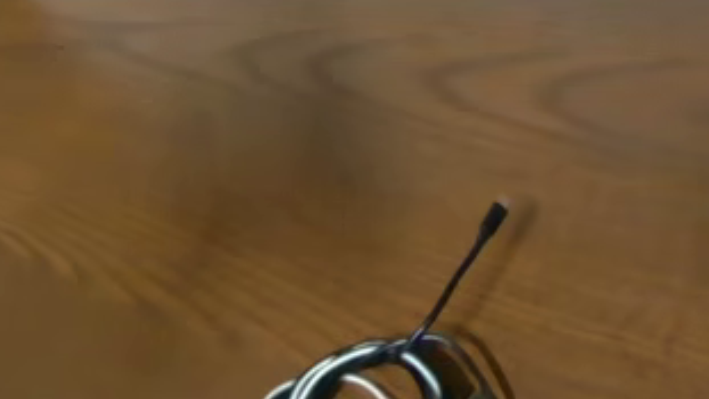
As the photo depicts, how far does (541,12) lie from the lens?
562mm

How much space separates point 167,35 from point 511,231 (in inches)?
17.16

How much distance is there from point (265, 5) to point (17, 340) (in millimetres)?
370

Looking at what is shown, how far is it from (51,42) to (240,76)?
301 millimetres

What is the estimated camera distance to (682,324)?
1.267ft

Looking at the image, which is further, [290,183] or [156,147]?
[156,147]

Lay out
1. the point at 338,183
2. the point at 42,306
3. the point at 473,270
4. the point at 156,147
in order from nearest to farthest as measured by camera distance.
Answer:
the point at 473,270 < the point at 338,183 < the point at 42,306 < the point at 156,147

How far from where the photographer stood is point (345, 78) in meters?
0.599

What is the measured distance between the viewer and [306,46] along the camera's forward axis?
0.642 meters

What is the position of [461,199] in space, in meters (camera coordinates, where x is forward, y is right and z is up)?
(0.485, 0.069, 0.000)

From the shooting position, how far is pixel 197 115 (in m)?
0.642

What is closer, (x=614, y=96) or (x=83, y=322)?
(x=614, y=96)

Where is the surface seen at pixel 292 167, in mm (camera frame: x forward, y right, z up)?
(560, -47, 24)

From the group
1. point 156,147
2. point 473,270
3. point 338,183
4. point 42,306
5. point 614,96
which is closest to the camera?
point 473,270

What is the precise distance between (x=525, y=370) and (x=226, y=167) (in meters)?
0.294

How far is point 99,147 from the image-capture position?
66.9 cm

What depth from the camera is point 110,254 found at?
578 mm

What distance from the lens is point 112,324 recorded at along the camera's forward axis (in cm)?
53.3

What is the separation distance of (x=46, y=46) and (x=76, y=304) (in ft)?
1.252

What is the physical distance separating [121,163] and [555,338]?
40.8 cm

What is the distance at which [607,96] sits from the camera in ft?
1.616

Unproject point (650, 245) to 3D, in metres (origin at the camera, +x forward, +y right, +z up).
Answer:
(0.419, 0.165, -0.026)

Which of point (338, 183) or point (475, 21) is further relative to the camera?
point (475, 21)
